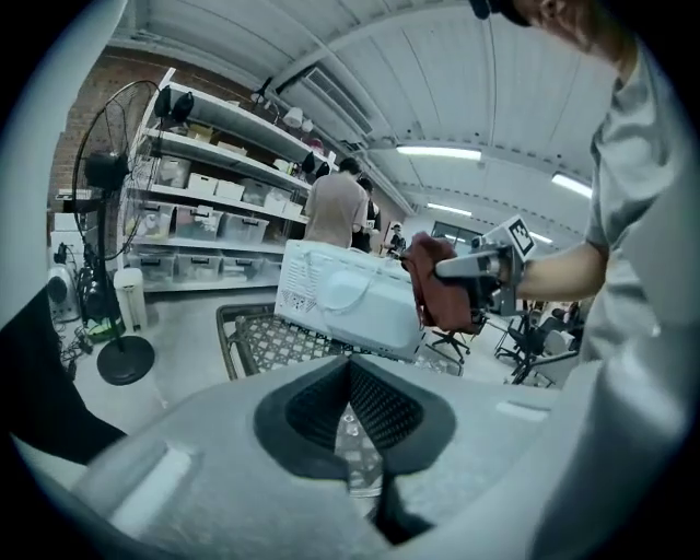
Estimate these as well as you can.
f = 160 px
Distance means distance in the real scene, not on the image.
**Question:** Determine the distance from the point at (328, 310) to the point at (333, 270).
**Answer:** 0.10 m

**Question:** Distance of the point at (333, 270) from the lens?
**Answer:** 0.42 m

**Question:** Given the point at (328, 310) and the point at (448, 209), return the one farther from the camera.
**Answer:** The point at (448, 209)

